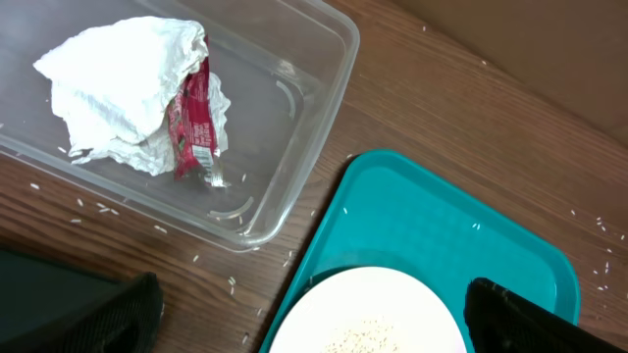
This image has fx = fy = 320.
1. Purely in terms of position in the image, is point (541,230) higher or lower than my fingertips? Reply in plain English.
In the image, point (541,230) appears higher than the fingertips.
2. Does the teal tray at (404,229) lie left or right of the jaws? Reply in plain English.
With respect to the fingers, the teal tray at (404,229) is located on the right.
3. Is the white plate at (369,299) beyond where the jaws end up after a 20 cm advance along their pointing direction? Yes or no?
no
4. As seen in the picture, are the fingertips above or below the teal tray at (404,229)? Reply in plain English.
In the picture, the fingertips are below the teal tray at (404,229).
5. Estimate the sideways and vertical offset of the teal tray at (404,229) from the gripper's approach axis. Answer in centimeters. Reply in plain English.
To line the gripper up with the teal tray at (404,229) in its own frame, it should move 9 cm right and 12 cm down.
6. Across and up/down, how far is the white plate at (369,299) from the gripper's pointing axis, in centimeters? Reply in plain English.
Aligning the claw with the white plate at (369,299) in gripper coordinates takes 5 cm right and 15 cm down.
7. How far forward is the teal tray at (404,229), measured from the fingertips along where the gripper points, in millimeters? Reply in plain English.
Only counting the approach direction, the teal tray at (404,229) is forward of the fingertip plane by 199 mm.
